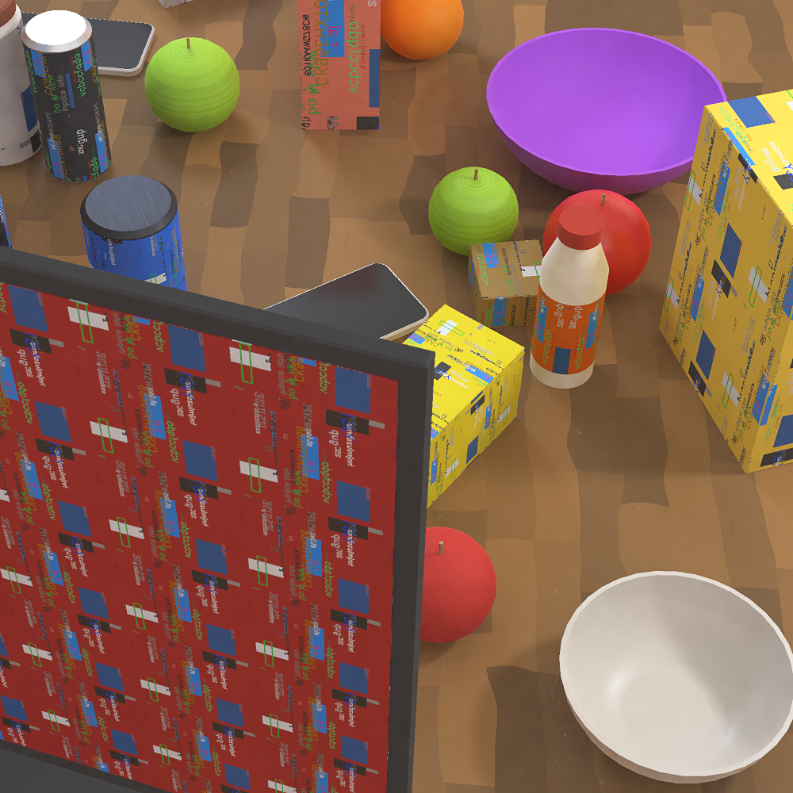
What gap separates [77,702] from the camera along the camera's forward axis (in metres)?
0.697

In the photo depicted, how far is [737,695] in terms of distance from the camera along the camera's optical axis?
3.056 ft

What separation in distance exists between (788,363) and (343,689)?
1.562 feet

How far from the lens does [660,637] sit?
956 mm

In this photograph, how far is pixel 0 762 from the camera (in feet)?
2.930

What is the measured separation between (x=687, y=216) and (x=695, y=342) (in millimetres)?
91

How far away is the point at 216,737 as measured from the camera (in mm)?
679

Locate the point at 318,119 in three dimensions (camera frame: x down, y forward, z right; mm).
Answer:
(-232, 1297, -65)

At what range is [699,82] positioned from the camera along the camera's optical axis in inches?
50.38

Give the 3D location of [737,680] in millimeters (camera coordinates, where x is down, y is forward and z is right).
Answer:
(172, 936, 206)

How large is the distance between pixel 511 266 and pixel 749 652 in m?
0.356

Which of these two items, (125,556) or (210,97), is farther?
(210,97)

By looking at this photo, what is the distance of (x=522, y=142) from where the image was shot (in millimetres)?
1277

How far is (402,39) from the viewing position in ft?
4.384

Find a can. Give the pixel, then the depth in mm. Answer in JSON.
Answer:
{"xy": [67, 95], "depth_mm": 1184}

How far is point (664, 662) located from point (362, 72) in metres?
0.563

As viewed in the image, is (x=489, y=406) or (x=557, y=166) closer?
(x=489, y=406)

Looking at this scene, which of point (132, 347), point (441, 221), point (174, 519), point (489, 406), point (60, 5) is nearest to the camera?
point (132, 347)

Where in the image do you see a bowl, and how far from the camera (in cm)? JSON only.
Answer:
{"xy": [677, 676], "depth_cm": 94.7}
